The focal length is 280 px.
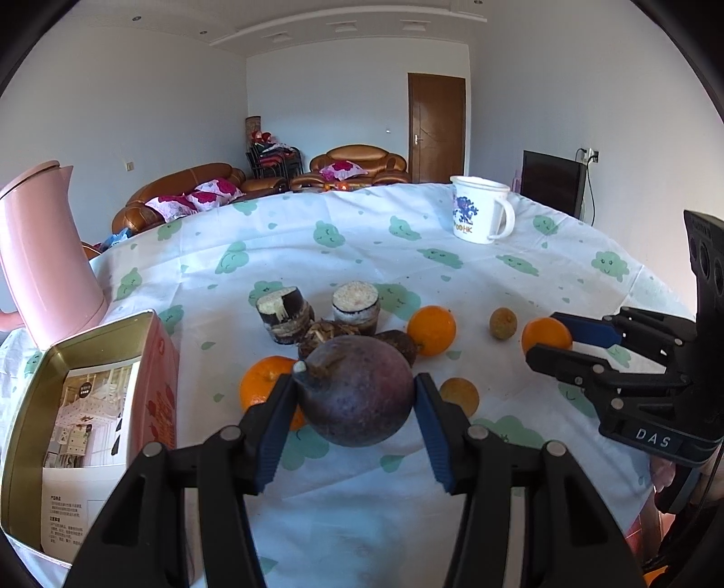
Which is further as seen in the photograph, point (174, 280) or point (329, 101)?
point (329, 101)

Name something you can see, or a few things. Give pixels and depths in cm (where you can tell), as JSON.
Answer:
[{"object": "open tin", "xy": [91, 353]}, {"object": "purple round fruit", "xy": [358, 391], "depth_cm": 9.8}]

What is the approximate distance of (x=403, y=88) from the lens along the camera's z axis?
3.119 m

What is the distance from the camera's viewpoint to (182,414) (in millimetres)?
157

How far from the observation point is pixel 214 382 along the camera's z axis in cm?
18.2

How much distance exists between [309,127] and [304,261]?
14.181 ft

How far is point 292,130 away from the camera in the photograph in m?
3.634

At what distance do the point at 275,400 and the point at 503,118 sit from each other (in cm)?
355.3

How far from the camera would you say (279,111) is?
346.8 cm

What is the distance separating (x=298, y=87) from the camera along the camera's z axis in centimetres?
322.8

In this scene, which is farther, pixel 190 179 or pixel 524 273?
pixel 190 179

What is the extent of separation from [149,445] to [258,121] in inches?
193.99

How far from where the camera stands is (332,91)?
3.244m

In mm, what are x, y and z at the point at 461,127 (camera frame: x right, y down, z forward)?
(1646, -2795, 3357)

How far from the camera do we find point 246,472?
0.063m

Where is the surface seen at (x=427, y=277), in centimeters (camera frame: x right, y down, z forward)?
(8.2, -3.6, 30.1)

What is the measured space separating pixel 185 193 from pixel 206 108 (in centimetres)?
155.8

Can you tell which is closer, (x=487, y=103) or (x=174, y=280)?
(x=174, y=280)
